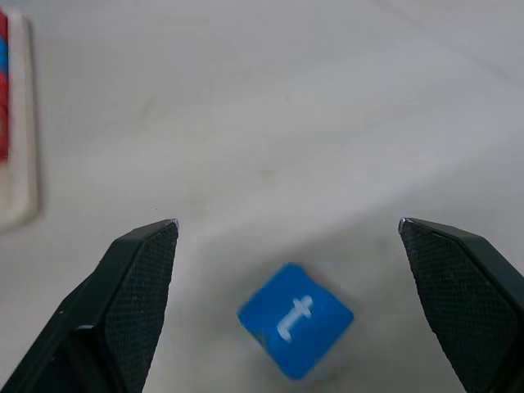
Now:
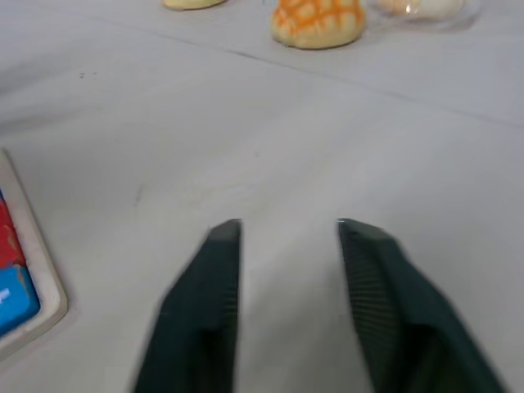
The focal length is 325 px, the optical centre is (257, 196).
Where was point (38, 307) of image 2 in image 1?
[7, 205]
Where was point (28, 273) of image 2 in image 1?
[6, 166]
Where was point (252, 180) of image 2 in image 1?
[275, 129]
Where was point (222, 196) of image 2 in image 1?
[234, 139]
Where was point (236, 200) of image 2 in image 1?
[248, 147]
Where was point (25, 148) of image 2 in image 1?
[48, 21]
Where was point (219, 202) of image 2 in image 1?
[229, 145]
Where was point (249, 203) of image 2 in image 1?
[261, 156]
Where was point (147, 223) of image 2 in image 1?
[144, 146]
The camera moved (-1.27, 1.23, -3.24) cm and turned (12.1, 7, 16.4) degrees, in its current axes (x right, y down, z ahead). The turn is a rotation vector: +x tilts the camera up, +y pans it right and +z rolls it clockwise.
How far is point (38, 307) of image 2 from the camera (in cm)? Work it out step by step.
Same point in image 1: (7, 205)
Lens distortion: small
With the camera's turn undone = (7, 205) rotated by (-12.1, -7, -16.4) degrees = (-54, 370)
Disparity in x = -54 - 38 = -92 px
Pixels from centre = -54 - 257 = -311 px
Depth = (focal length * move right - pixels from centre * move ahead) / disparity = (325 * (-1.27) - (-311) * (-3.24)) / (-92) = (-412.75 - 1007.64) / (-92) = -1420.39 / (-92) = 15.4 cm
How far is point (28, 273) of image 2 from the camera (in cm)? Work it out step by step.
Same point in image 1: (6, 166)
Lens distortion: small
With the camera's turn undone = (6, 166) rotated by (-12.1, -7, -16.4) degrees = (-60, 324)
Disparity in x = -60 - 28 = -88 px
Pixels from centre = -60 - 257 = -317 px
Depth = (focal length * move right - pixels from centre * move ahead) / disparity = (325 * (-1.27) - (-317) * (-3.24)) / (-88) = (-412.75 - 1027.08) / (-88) = -1439.83 / (-88) = 16.4 cm
